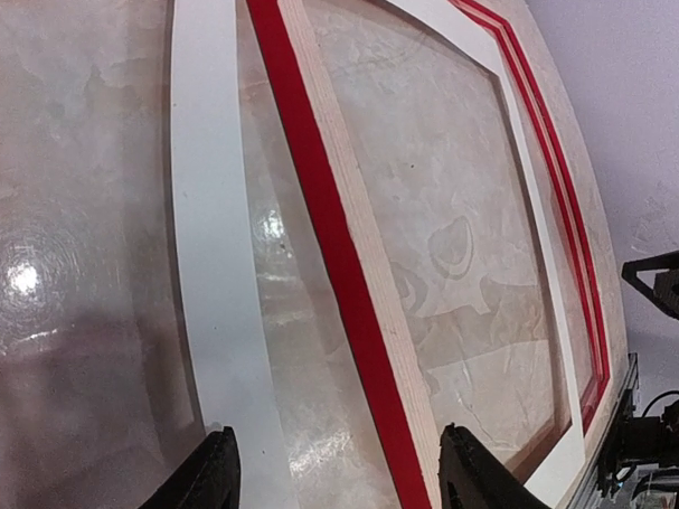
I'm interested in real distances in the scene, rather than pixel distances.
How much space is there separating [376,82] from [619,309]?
0.544 meters

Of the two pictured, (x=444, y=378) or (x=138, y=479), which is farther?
(x=444, y=378)

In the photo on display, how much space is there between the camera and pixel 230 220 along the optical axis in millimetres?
136

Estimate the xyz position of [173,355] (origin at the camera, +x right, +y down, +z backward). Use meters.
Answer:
(-0.052, 0.032, -0.115)

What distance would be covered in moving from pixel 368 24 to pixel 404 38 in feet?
0.111

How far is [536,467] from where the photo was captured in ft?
0.819

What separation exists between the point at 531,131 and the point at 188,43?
0.338m

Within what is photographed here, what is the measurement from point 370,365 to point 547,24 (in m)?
0.738

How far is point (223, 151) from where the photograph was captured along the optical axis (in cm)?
13.9

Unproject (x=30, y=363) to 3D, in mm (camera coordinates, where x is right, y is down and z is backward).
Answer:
(-88, 31, -85)

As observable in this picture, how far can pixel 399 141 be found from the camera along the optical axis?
20.7 cm

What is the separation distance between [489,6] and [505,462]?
46.5cm

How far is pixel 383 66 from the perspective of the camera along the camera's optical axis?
21.2cm

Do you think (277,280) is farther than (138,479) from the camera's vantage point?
Yes

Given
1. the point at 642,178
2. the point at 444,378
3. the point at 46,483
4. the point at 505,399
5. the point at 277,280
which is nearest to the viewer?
the point at 46,483

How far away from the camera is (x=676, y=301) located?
24.7 centimetres

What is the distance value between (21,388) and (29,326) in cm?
1.9

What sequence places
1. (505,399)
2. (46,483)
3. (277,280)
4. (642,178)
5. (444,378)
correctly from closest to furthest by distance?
(46,483) → (277,280) → (444,378) → (505,399) → (642,178)

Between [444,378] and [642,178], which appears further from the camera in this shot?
[642,178]

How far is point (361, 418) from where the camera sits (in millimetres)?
157

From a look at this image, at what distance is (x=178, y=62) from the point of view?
13.2 centimetres

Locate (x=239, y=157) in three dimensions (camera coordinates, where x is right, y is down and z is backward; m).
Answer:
(-0.037, -0.037, -0.143)

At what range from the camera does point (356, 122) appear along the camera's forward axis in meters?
0.188
